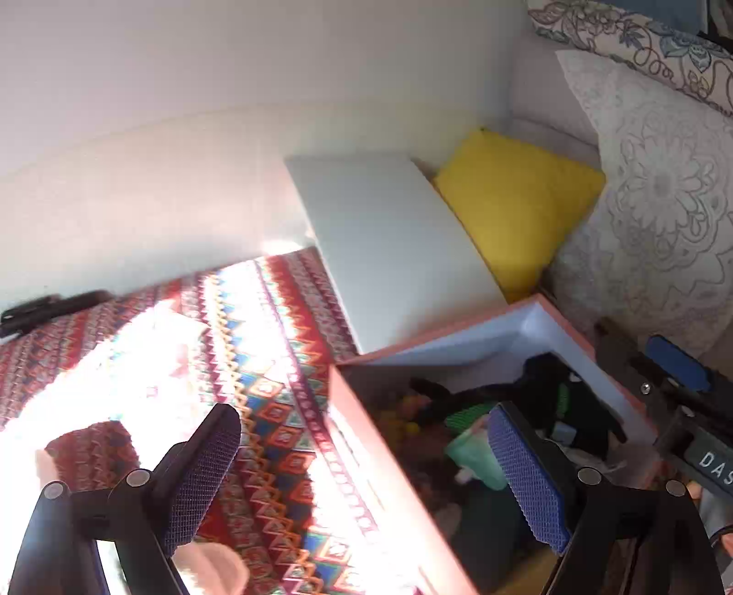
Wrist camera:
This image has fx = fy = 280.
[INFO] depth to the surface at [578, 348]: 37 centimeters
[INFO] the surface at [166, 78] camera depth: 40 centimeters
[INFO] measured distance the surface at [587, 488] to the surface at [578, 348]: 39 centimeters
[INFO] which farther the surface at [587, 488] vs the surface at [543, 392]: the surface at [543, 392]
